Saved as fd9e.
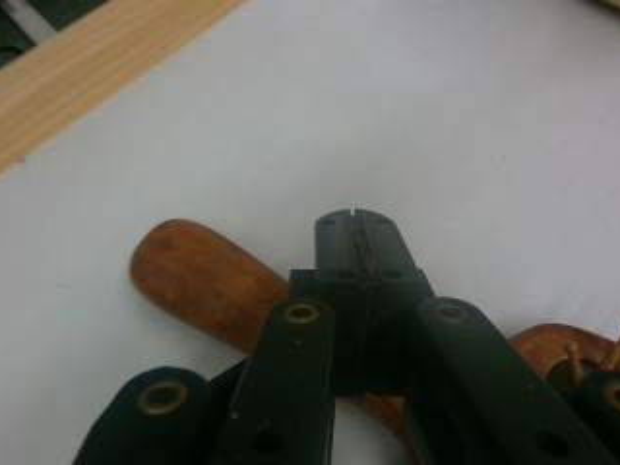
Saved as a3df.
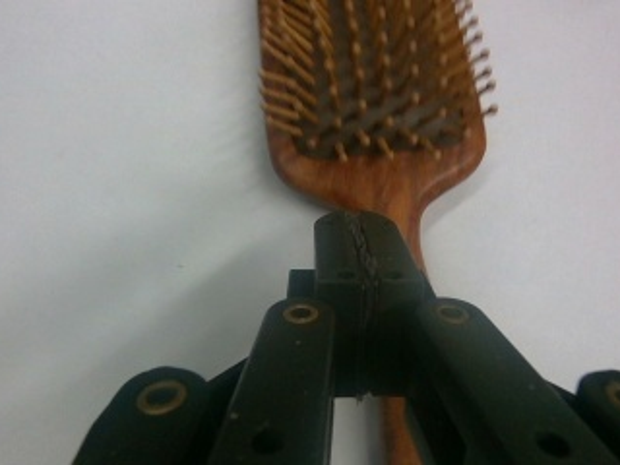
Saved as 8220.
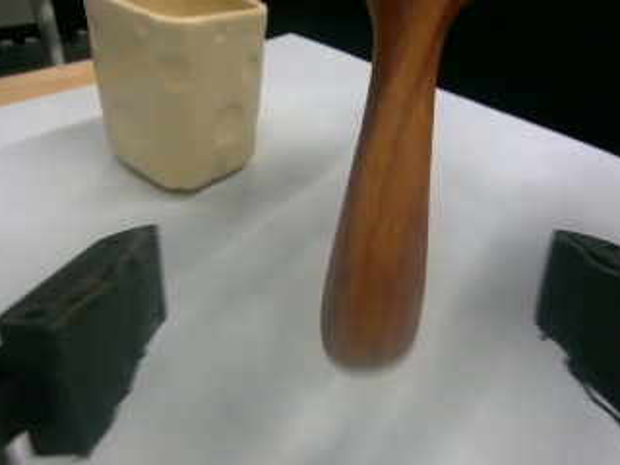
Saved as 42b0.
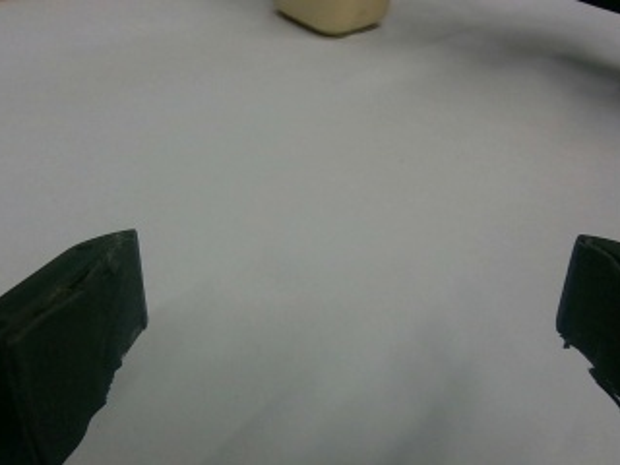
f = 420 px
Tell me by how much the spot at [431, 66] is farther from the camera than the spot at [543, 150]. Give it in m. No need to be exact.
~0.07 m

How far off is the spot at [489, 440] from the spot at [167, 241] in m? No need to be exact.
~0.14 m

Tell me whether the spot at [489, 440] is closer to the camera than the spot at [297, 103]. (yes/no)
yes

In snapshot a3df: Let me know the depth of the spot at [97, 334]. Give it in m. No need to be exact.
~0.15 m

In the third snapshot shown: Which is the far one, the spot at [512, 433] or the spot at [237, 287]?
the spot at [237, 287]

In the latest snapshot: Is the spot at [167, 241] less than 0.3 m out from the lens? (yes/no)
yes

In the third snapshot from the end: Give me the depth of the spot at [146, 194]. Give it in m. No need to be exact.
~0.17 m

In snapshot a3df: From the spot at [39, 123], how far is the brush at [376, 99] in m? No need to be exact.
~0.14 m

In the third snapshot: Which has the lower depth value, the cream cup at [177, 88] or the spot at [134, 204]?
the cream cup at [177, 88]

